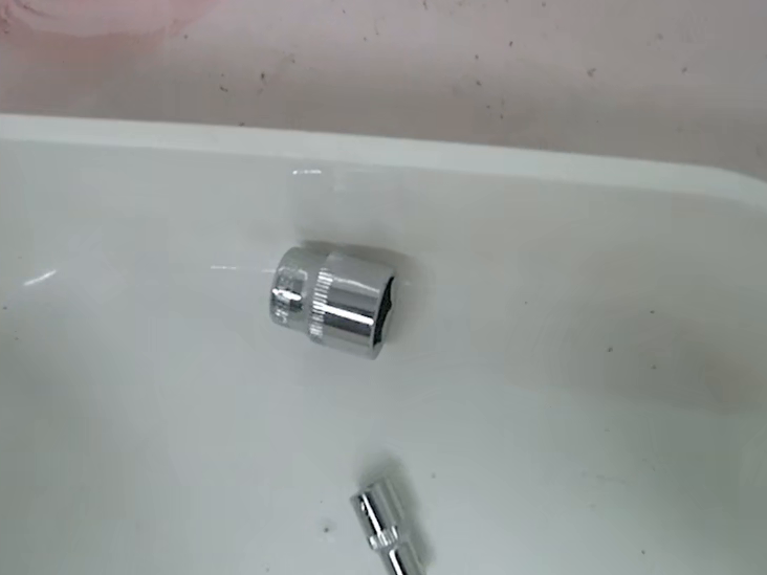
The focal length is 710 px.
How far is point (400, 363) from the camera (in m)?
0.20
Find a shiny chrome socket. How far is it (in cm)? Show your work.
Position in the image: (330, 291)
Opposite edges: (272, 281), (389, 314)
Apparent span = sqrt((389 - 272)^2 + (314 - 281)^2) = 122 px
Actual span: about 3.2 cm
Depth = focal length * actual span / apparent span = 710 * 3.2 / 122 = 18.6 cm
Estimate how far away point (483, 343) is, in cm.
19.2
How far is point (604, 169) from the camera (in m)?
0.14
